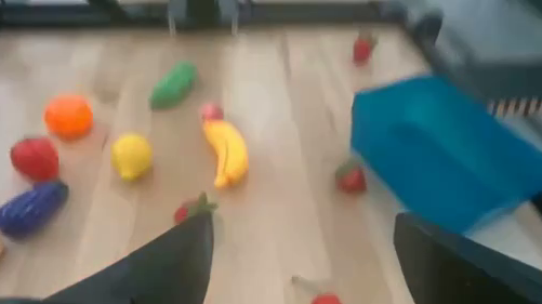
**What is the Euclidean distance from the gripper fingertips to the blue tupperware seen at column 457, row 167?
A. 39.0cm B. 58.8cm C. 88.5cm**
A

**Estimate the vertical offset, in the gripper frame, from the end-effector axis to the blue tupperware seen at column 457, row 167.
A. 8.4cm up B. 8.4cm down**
B

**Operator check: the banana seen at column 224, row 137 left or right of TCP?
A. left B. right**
A

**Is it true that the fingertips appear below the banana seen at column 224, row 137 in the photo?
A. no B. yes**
B

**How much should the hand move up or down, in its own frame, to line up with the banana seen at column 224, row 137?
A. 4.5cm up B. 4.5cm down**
B

